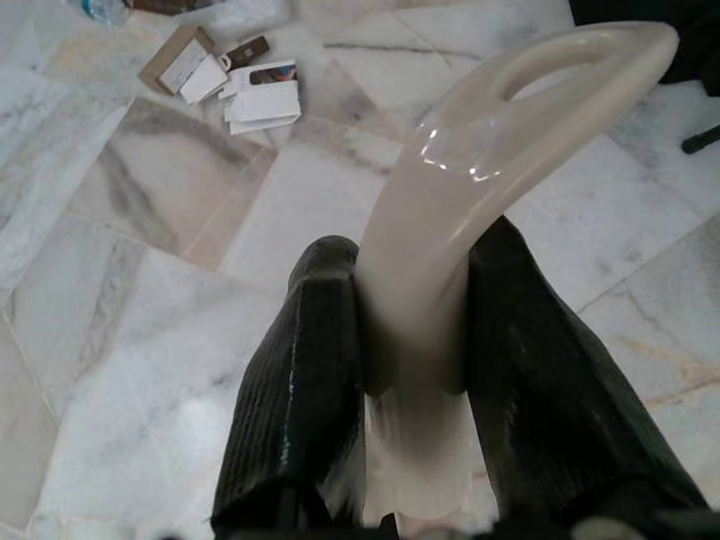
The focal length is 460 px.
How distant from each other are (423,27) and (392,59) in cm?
9.1

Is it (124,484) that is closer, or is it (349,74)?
(124,484)

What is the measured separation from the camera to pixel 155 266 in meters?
0.78

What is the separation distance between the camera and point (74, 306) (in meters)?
0.78

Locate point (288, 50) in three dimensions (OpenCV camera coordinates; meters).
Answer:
(-0.135, -0.414, 0.869)

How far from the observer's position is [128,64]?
89.7cm

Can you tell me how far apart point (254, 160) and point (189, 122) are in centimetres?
15.8

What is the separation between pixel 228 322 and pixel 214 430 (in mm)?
165

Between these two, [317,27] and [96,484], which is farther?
[317,27]

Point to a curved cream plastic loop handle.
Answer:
(485, 169)

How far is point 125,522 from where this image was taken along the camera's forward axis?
663mm

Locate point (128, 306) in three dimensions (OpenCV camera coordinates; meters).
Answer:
(-0.389, 0.071, 0.763)

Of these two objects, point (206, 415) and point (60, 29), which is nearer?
point (206, 415)

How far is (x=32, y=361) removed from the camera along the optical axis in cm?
75.4

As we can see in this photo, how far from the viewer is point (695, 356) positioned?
25.78 inches

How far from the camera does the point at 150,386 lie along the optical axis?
715 millimetres

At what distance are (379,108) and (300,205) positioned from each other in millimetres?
231

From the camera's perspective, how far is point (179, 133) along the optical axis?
2.776 ft
